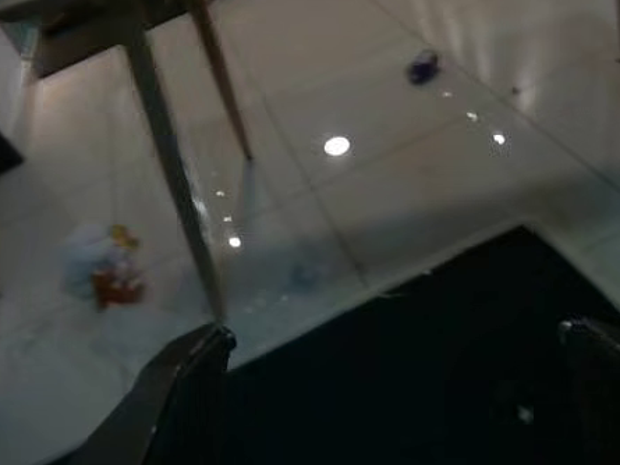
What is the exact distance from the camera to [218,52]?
132.3 centimetres

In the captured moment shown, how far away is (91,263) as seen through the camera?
141.4cm

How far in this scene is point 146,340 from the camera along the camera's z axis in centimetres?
124.6

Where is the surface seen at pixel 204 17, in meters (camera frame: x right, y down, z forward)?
(-0.222, -0.457, 1.269)

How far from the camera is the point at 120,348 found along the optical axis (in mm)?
1256

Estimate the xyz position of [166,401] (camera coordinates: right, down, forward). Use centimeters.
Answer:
(-2.0, 2.4, 8.2)

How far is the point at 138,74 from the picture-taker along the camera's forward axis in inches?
36.61

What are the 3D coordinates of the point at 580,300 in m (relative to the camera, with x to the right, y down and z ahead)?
(0.471, 0.117, 0.953)

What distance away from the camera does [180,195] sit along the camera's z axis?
103.6cm

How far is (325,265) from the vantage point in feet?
3.993

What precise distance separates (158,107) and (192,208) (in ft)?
0.619

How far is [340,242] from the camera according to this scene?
4.106 feet

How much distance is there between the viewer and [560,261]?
1023 millimetres
